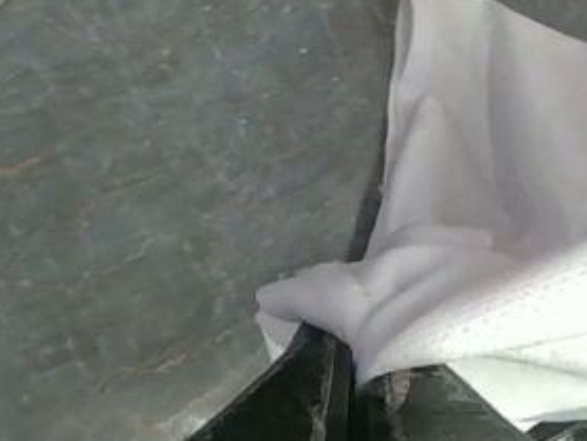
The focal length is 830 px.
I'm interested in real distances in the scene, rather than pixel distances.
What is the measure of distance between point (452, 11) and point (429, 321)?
0.438 metres

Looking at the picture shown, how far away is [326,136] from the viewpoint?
0.498m

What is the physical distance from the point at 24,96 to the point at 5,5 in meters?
0.050

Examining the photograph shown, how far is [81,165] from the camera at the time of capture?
0.435m

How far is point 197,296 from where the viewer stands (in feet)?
1.461

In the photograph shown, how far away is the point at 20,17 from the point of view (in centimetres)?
43.8

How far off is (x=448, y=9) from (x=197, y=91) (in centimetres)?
17.5

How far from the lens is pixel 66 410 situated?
0.408 m

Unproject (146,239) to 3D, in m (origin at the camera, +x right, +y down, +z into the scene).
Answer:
(-0.076, 0.010, 0.441)

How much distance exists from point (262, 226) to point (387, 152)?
0.315 ft

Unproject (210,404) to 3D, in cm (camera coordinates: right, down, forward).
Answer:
(-4.2, 9.5, 43.7)

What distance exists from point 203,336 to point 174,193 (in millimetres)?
78

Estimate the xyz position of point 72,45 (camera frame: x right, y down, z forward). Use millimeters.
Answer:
(-116, -93, 447)

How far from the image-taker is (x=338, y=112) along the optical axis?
505mm

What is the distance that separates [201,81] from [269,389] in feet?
1.282

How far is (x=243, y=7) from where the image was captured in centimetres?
49.3

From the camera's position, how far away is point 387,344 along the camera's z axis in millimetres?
116

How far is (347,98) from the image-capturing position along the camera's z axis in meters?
0.510
